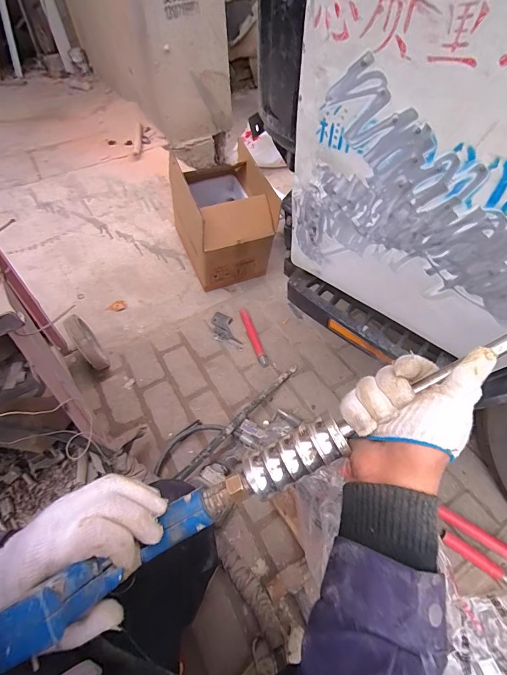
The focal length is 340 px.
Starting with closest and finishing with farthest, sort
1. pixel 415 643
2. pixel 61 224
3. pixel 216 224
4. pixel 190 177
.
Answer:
pixel 415 643, pixel 216 224, pixel 190 177, pixel 61 224

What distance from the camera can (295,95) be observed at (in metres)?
0.438

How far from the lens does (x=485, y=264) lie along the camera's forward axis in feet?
1.261

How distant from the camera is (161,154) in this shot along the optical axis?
161.8 cm

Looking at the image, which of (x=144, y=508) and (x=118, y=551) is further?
(x=144, y=508)

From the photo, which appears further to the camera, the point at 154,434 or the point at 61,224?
the point at 61,224

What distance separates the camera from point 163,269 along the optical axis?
1.314 metres

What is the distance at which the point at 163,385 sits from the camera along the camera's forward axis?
1.043 meters

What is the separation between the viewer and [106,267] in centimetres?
129.3

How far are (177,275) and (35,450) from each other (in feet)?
2.495

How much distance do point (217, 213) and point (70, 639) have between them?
100.7 centimetres

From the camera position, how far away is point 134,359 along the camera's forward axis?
1116 millimetres

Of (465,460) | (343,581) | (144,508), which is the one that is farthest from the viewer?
(465,460)

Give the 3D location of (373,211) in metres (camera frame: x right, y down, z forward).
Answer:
(0.157, -0.166, 0.445)

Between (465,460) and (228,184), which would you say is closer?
(465,460)

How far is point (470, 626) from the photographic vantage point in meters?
0.669

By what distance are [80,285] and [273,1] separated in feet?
3.606

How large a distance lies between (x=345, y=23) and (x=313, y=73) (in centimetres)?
6.1

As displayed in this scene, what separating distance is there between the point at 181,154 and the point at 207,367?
1.197 metres

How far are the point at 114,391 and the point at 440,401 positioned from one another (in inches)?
37.80

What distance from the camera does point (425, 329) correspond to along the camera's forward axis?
0.513 metres

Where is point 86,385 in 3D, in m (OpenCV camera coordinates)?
(-0.523, 0.150, 1.063)

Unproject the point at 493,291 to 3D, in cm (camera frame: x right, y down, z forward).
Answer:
(28.3, -5.4, 40.0)
